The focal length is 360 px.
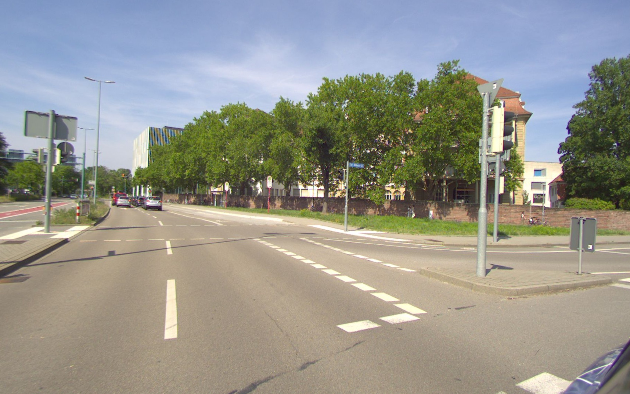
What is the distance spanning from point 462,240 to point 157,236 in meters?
13.6

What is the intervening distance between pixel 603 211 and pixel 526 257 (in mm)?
39256

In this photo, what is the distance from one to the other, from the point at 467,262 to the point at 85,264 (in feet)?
31.3

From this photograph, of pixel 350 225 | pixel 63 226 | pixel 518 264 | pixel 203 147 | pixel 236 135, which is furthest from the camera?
pixel 203 147

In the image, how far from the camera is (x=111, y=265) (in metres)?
7.63

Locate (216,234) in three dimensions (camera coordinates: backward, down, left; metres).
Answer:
(-14.46, 1.46, 3.97)

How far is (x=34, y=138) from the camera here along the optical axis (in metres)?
13.5

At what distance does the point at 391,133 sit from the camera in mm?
54863

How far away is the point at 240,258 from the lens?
29.2 ft

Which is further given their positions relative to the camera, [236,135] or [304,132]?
[236,135]

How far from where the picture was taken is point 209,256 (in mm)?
9100

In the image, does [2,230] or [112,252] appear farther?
[2,230]

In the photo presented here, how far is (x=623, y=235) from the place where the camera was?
2861cm

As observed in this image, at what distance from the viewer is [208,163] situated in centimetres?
5887

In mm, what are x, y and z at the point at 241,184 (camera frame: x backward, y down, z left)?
(-67128, -2184, 13615)

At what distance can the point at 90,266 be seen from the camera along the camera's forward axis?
294 inches

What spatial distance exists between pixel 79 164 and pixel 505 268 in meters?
62.3

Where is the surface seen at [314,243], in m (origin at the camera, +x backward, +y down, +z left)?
(-12.68, 1.54, 0.03)

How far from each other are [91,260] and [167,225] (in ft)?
33.6

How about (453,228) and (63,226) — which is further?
(453,228)

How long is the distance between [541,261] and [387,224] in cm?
1231

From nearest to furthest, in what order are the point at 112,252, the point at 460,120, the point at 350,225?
the point at 112,252 → the point at 350,225 → the point at 460,120

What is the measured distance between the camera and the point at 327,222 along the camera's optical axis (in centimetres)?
2388
